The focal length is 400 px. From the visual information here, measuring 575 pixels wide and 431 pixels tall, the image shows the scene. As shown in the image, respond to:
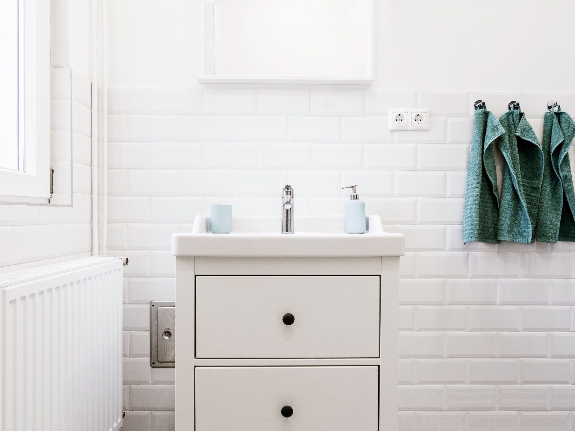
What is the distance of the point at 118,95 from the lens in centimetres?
142

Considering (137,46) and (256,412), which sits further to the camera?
(137,46)

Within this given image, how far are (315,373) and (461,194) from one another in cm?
86

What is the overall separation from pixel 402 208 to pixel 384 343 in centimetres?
57

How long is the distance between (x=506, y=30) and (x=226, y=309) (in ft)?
4.58

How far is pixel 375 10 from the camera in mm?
1433

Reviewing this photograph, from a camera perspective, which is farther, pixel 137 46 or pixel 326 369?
pixel 137 46

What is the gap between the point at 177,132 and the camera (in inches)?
56.2

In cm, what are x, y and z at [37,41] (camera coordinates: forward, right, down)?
(116, -73, -51)

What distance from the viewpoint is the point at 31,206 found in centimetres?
106

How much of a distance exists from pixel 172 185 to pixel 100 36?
1.92ft

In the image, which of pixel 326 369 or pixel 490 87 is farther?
pixel 490 87

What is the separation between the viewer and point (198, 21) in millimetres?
1406

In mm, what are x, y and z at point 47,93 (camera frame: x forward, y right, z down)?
(1181, -717, -365)

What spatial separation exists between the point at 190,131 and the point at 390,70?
76cm

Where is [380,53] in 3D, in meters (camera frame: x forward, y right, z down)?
(1.44, 0.34, -0.59)

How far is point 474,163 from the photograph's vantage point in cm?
139

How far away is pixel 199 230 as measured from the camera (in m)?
1.27

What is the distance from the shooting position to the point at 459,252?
1.45 metres

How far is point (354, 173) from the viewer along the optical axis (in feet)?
4.72

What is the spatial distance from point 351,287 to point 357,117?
68cm
